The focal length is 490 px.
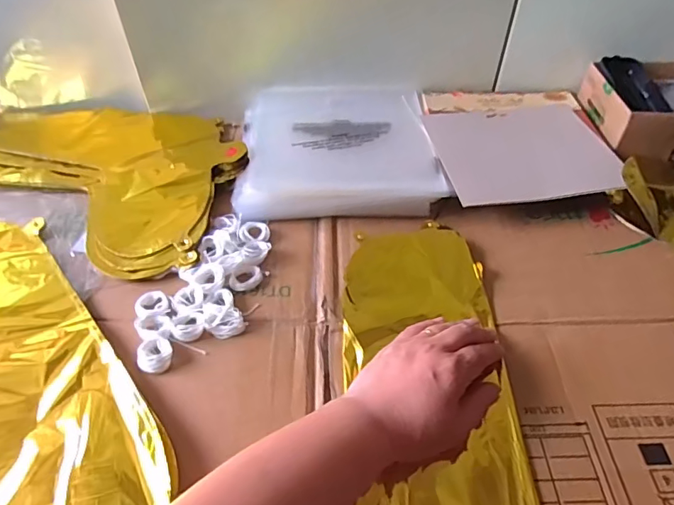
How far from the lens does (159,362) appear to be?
396 millimetres

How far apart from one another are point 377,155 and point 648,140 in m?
0.310

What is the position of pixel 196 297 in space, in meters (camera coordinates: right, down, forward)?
(-0.126, 0.041, 0.442)

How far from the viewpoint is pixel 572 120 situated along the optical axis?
0.600m

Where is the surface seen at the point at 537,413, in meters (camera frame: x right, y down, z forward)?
(0.155, 0.124, 0.378)

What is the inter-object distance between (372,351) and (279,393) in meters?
0.084

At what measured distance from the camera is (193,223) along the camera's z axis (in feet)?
1.619

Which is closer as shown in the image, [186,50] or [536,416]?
[536,416]

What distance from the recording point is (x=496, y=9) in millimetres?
682

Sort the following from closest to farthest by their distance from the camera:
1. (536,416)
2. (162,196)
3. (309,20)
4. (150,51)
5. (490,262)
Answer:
(536,416) → (490,262) → (162,196) → (150,51) → (309,20)

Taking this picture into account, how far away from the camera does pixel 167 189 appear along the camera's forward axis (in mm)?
538

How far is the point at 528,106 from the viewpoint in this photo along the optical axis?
2.054ft

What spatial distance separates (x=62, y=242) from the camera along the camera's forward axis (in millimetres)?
494

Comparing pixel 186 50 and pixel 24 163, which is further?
pixel 186 50

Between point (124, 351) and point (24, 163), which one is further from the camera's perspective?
point (24, 163)

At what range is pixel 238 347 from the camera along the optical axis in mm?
412

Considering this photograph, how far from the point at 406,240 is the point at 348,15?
0.416m

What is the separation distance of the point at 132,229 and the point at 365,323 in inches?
10.11

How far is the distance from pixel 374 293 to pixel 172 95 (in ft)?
1.343

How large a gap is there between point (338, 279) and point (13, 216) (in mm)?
361

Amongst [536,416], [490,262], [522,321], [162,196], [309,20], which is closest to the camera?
[536,416]

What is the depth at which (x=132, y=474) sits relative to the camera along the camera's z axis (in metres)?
0.332

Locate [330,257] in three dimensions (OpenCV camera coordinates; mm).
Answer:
(-6, 5, 486)
